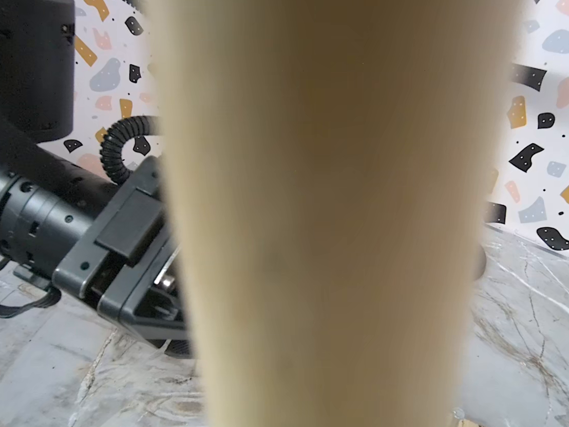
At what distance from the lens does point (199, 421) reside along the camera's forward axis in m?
0.292

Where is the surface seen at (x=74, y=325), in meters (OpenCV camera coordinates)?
(-0.228, 0.117, 0.401)

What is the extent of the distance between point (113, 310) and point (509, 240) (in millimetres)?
527

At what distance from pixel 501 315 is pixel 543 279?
10.0cm

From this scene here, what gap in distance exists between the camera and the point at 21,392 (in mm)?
333

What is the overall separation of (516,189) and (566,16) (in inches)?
8.40

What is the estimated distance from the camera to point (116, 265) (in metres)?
0.155

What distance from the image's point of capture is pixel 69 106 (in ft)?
0.598

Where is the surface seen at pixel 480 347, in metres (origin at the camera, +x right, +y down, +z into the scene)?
(0.204, 0.129, 0.326)

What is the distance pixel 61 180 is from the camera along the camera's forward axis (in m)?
0.186

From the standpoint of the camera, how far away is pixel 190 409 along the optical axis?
0.303m

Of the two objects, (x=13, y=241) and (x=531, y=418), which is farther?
(x=531, y=418)

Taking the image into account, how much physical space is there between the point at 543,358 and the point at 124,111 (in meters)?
0.745

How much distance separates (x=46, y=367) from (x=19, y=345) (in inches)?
2.03

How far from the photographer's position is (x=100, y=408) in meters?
0.312

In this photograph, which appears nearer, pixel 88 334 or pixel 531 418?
pixel 531 418

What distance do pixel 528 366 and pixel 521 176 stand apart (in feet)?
0.976

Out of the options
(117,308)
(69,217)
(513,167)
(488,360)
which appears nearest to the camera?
(117,308)

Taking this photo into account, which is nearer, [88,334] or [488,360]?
[488,360]

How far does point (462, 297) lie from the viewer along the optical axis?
2.20 inches

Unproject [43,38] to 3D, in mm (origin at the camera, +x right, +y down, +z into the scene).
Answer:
(-97, -66, 161)

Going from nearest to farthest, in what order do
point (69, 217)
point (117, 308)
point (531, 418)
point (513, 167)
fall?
point (117, 308), point (69, 217), point (531, 418), point (513, 167)

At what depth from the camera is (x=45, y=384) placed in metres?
0.338
